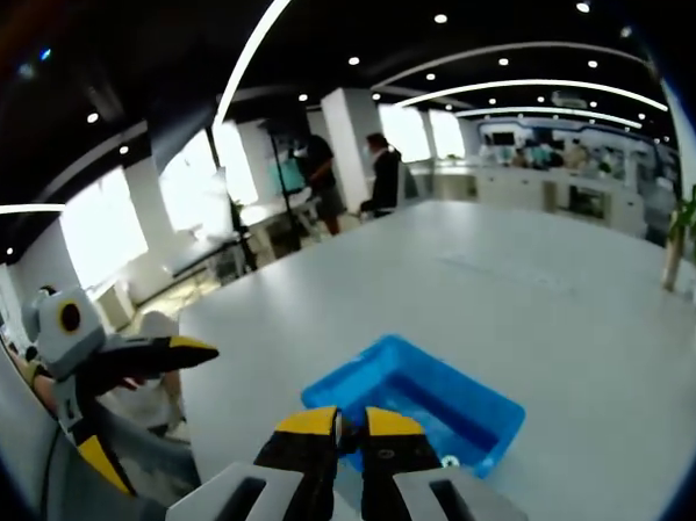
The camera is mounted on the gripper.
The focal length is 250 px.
Between the surface at (201, 397) and the surface at (358, 127), which is nearer the lens? -> the surface at (201, 397)
Which object lies further away from the lens, the surface at (195, 260) or the surface at (321, 154)? -> the surface at (321, 154)
The surface at (328, 335) and the surface at (381, 234): which of them is farther from the lens? -> the surface at (381, 234)
Please report the distance between the lens and the surface at (392, 451). Report lengths in inches. -> approx. 2.4 inches
